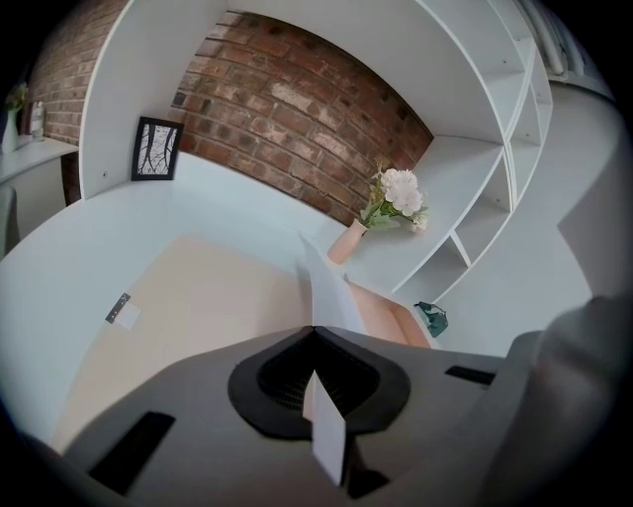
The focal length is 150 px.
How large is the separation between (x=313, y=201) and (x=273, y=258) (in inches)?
10.78

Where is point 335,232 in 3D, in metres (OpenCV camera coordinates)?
(0.066, -0.066, 0.468)

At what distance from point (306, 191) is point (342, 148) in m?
0.176

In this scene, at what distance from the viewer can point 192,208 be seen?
0.261 metres

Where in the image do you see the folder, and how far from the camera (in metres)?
(198,308), 0.142 metres

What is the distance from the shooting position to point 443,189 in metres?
0.272

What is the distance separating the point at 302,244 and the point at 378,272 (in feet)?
0.721

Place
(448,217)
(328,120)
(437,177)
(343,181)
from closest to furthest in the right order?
1. (448,217)
2. (437,177)
3. (328,120)
4. (343,181)

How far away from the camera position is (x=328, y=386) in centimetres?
8.3

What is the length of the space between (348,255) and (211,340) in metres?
0.355

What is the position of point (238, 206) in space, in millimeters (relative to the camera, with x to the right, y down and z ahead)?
(-205, -125, 368)

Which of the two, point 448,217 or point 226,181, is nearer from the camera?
point 448,217

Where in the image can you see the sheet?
(322, 286)

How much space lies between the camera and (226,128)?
0.304 meters

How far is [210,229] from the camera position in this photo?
0.821 feet

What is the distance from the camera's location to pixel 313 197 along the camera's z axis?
47.1 cm

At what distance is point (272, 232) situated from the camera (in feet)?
1.193

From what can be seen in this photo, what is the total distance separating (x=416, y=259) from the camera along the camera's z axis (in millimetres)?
298

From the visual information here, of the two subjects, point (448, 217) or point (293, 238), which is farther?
point (293, 238)
